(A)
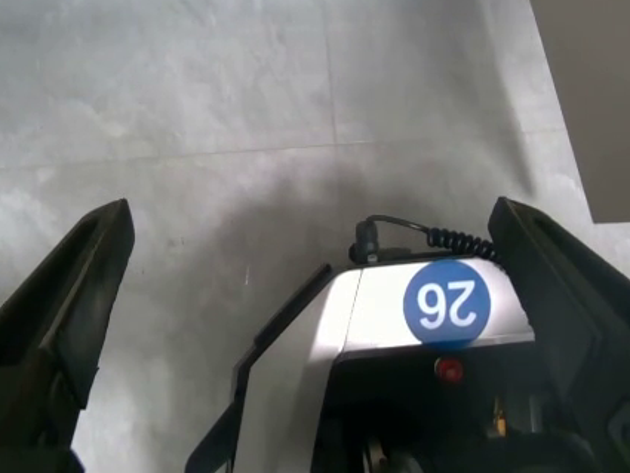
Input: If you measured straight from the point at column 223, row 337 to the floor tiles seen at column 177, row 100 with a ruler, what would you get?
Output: 14.7in
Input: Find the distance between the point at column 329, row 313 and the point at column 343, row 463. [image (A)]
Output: 7.0in
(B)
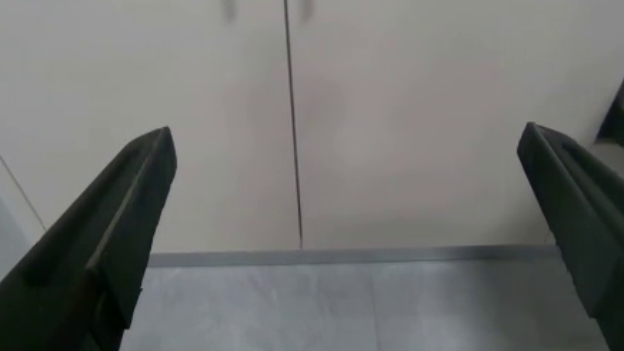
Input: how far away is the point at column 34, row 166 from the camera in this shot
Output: 24.5in
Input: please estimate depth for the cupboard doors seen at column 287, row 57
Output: 20.3in
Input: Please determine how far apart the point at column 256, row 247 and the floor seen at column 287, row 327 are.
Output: 6.5in
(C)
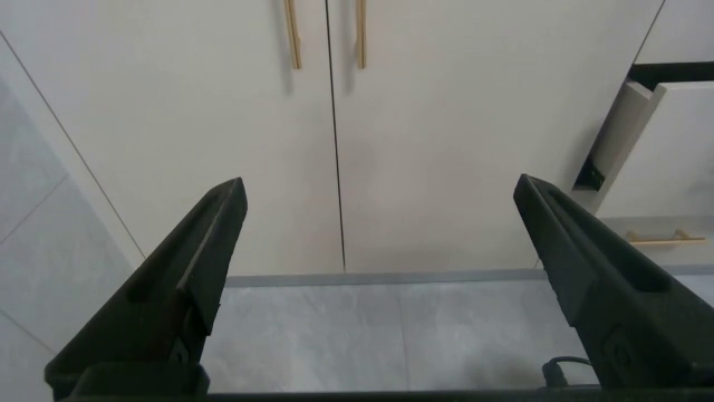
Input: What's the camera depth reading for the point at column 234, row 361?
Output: 29.7in
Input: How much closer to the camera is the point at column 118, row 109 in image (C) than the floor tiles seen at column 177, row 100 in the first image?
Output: 8.9in
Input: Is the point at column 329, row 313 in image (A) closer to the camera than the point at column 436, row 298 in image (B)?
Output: yes
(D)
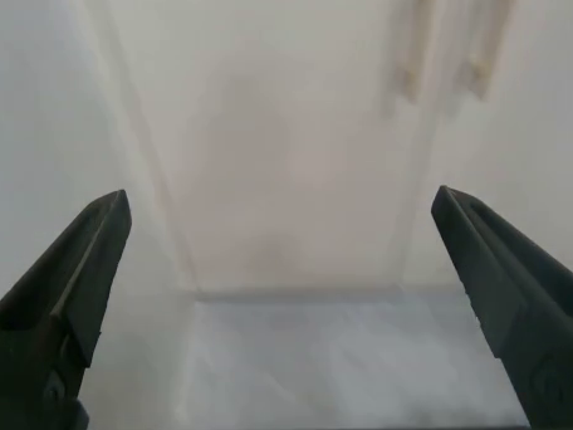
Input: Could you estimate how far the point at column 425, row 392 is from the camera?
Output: 32.6in
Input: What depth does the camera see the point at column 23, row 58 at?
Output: 14.2in
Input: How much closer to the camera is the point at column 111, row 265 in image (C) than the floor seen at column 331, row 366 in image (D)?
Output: 7.9in
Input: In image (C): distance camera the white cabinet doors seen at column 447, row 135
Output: 21.1in
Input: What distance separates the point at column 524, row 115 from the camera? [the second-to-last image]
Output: 20.3in
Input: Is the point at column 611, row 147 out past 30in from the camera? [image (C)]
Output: no
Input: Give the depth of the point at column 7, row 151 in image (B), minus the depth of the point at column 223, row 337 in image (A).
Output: -5.6in
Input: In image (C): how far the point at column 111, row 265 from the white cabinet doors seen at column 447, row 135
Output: 25.0in
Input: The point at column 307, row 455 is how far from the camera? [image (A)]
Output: 20.3in
